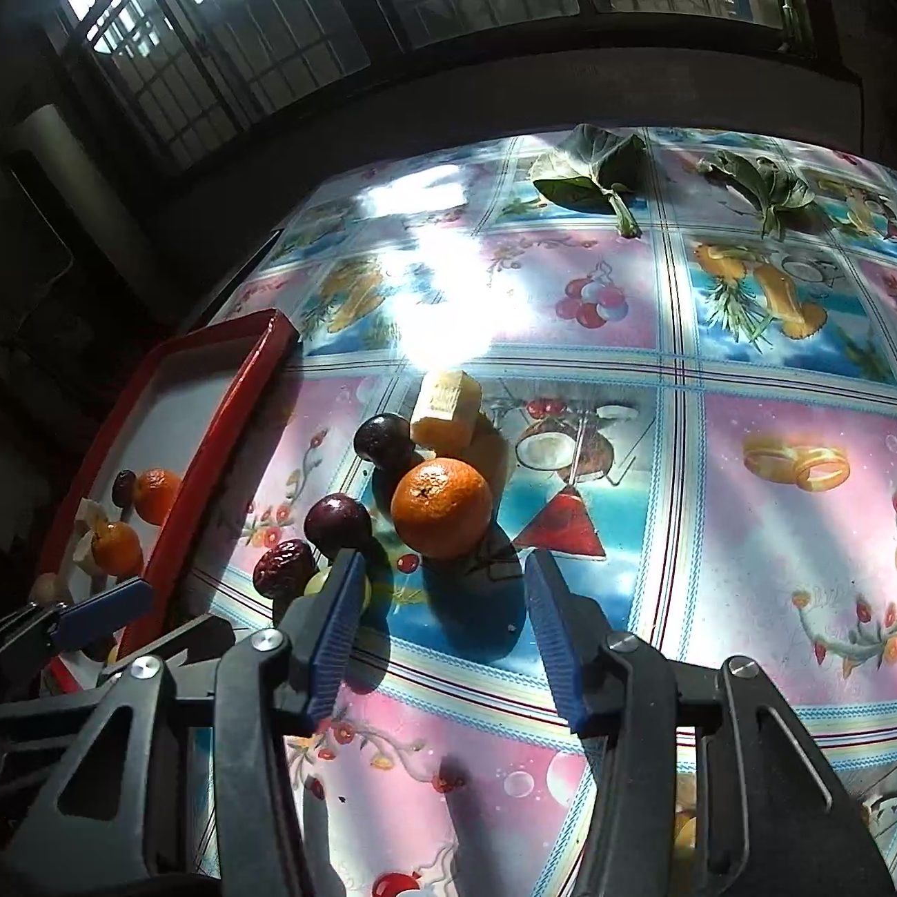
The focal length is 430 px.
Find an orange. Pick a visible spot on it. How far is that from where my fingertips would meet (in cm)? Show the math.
Where the fingertips would meet: at (445, 571), depth ≈ 12.9 cm
Orange: at (441, 509), depth ≈ 14.0 cm
Forward = object depth - fingertip depth = 14.0 - 12.9 = 1.1 cm
Right of the fingertips ≈ -0.1 cm
Down from the fingertips ≈ -1.8 cm
Distance = √(forward² + right² + down²) = √(1.1² + (-0.1)² + (-1.8)²) = 2.1 cm
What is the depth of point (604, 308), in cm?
20.6
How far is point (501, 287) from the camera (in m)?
0.245
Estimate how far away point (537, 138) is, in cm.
35.0
